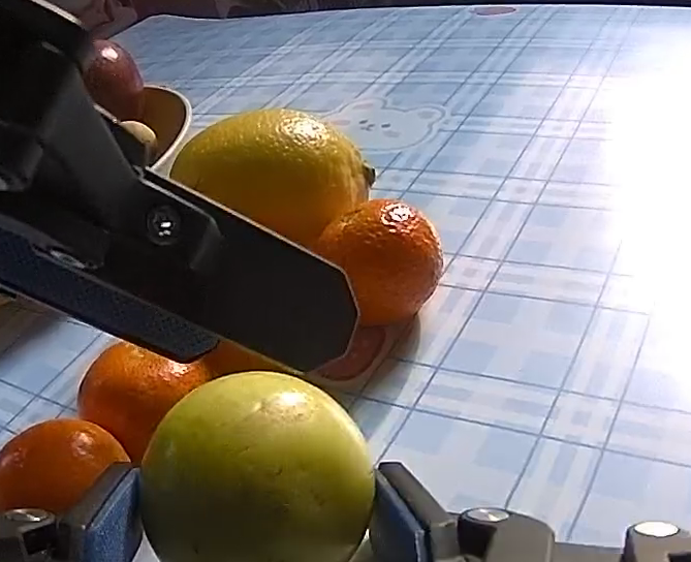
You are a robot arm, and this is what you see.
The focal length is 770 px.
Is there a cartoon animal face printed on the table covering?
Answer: Yes, a pale cartoon animal face is printed on it.
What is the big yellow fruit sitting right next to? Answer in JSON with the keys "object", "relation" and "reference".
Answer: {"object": "big yellow fruit", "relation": "next to", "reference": "orange citrus fruit"}
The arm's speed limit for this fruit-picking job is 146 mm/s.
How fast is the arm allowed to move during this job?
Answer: The arm may move at up to 146 mm/s.
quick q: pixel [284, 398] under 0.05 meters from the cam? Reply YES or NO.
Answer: NO.
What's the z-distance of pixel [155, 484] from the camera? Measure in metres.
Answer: 0.123 meters.
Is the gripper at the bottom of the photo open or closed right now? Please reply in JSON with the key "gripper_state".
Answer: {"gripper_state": "open"}
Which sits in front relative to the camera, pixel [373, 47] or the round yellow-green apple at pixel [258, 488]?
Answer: The round yellow-green apple at pixel [258, 488].
